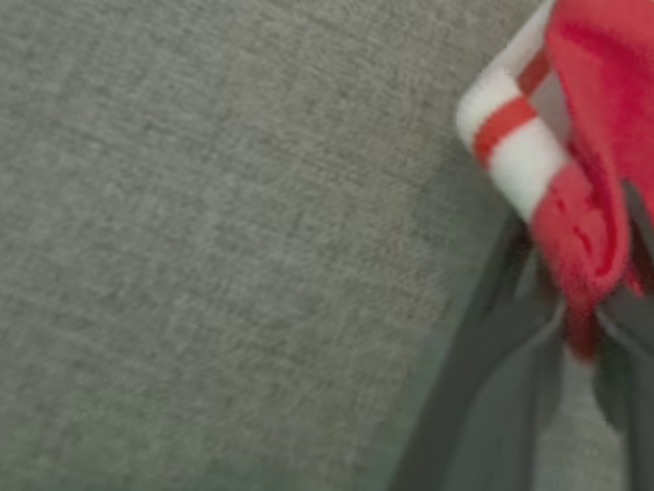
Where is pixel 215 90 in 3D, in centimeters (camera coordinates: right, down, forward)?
(-1.5, -2.2, 11.3)

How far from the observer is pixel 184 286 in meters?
0.108

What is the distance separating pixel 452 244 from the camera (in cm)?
11.2

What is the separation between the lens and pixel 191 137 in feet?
0.365

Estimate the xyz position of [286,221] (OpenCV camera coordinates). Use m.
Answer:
(-0.005, -0.004, 0.111)

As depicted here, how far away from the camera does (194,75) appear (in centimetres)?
11.3

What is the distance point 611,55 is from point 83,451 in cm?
8.5

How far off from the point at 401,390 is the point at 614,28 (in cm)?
5.9

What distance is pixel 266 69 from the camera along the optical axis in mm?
114

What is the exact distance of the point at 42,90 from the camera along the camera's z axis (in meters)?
0.110

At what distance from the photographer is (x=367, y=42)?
0.382 ft

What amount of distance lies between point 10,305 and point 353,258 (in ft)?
0.135

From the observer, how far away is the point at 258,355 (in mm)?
108

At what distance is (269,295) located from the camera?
0.357 feet

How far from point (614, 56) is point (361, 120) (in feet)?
0.127

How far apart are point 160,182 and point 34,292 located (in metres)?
0.020

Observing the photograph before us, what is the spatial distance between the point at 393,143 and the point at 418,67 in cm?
1.3

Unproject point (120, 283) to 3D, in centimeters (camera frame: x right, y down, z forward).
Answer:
(-2.5, 0.4, 10.8)
